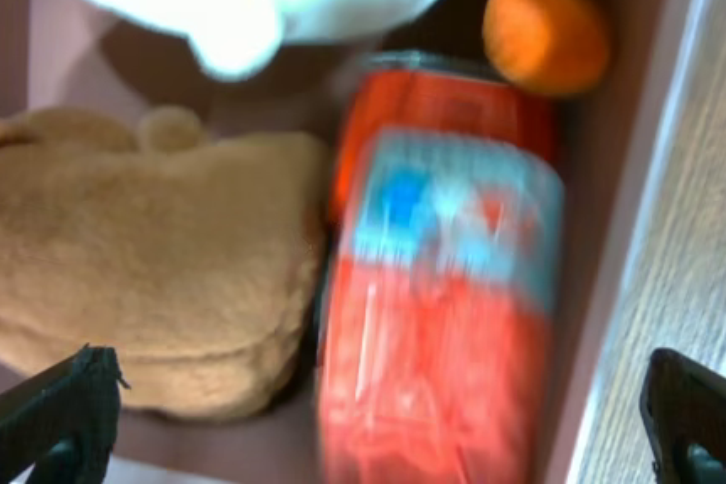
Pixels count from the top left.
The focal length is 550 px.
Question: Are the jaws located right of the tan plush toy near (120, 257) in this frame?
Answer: yes

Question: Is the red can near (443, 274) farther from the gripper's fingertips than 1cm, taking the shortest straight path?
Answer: yes

